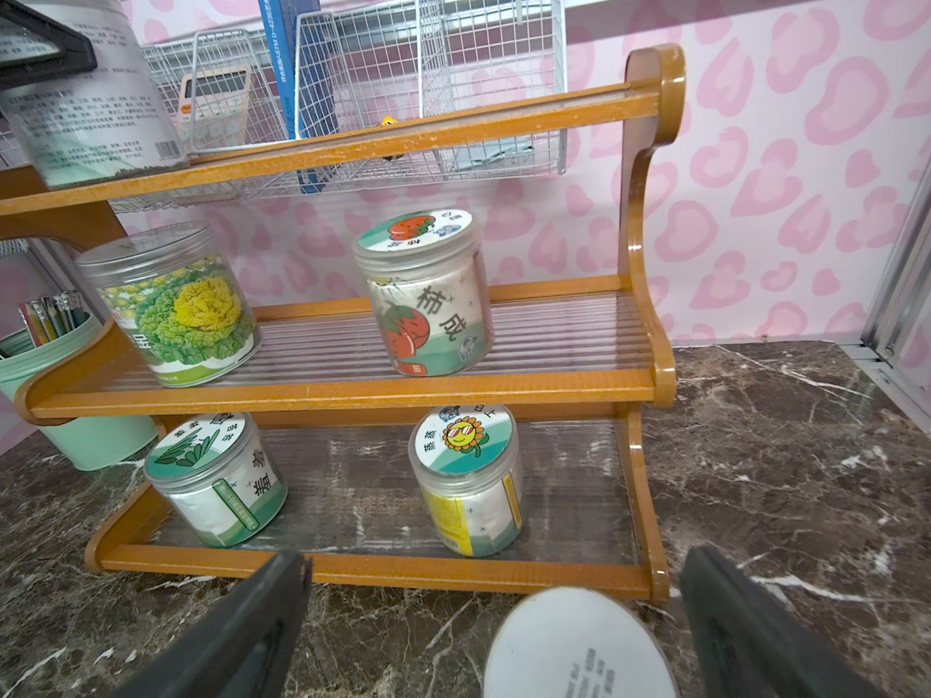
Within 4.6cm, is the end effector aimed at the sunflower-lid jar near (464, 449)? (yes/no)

no

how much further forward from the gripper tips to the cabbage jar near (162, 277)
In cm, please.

20

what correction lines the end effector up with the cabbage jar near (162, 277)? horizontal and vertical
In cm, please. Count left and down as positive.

[23, -1]

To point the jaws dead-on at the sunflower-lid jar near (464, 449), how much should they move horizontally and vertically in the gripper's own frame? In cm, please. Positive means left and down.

[2, 10]

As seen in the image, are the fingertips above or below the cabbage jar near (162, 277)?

below

